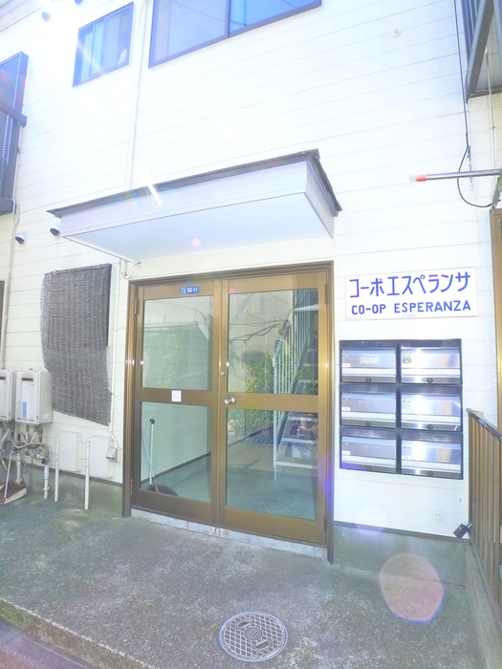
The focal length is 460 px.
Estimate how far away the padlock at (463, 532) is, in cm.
266.3
